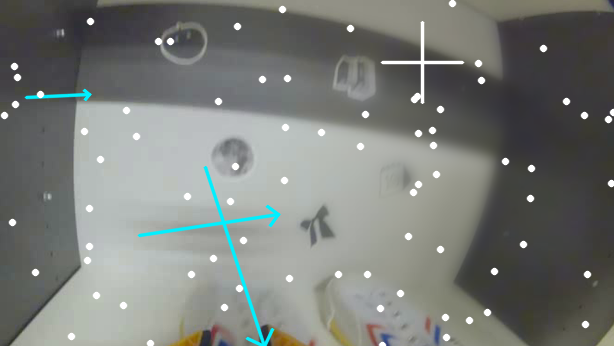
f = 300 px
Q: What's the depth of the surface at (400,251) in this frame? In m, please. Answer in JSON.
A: {"value_m": 0.374}
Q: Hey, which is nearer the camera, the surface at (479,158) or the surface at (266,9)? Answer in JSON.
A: {"value": "surface at (266,9)"}
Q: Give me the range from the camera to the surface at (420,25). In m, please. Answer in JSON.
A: {"value_m": 0.294}
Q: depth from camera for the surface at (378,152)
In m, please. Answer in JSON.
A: {"value_m": 0.325}
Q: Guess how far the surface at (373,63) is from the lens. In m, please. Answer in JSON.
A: {"value_m": 0.294}
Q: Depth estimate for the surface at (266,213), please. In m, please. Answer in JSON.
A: {"value_m": 0.318}
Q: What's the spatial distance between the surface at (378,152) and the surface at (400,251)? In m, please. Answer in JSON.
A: {"value_m": 0.156}
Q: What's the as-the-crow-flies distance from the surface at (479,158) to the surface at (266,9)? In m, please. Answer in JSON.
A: {"value_m": 0.334}
